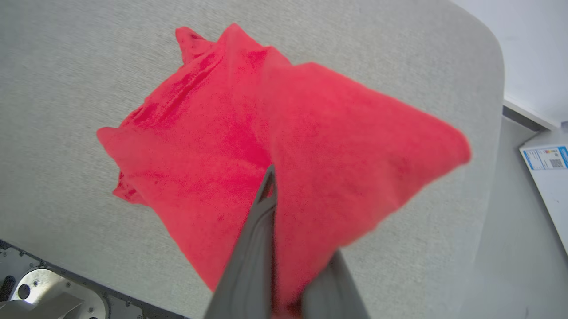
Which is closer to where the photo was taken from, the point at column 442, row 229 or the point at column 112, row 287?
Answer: The point at column 112, row 287.
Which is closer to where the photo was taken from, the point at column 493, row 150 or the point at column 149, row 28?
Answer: The point at column 149, row 28.
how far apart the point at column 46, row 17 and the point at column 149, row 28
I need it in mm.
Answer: 116 mm.
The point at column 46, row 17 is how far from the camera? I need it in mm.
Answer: 217 mm.
